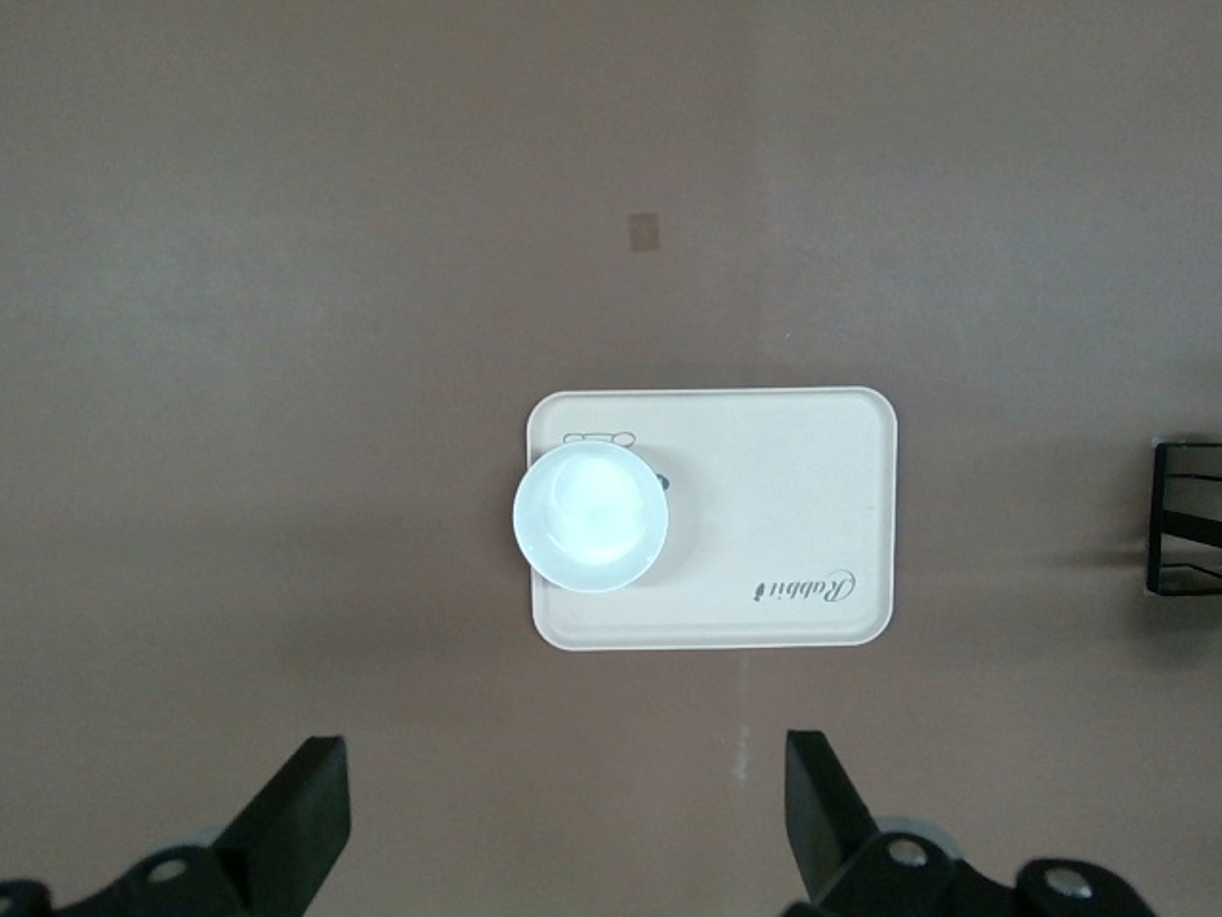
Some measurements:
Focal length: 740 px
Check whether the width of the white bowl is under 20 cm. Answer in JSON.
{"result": true}

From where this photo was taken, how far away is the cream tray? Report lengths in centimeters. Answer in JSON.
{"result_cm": 62.6}

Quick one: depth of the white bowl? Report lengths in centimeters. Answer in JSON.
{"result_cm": 60.9}

